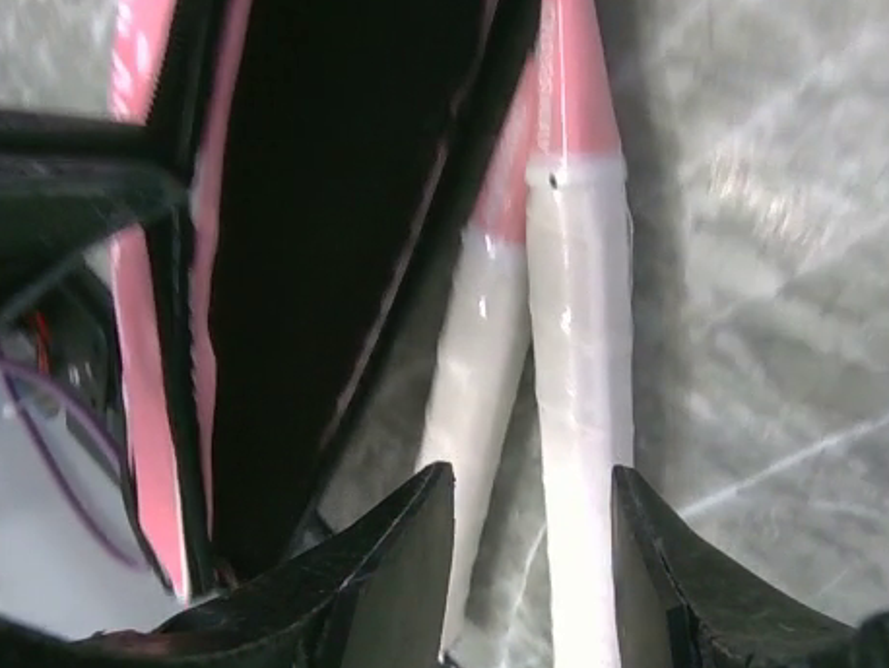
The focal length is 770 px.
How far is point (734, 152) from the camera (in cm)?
18.0
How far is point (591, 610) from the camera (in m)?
0.219
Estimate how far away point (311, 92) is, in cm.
18.6
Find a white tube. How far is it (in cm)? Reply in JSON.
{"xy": [577, 200], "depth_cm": 18.2}
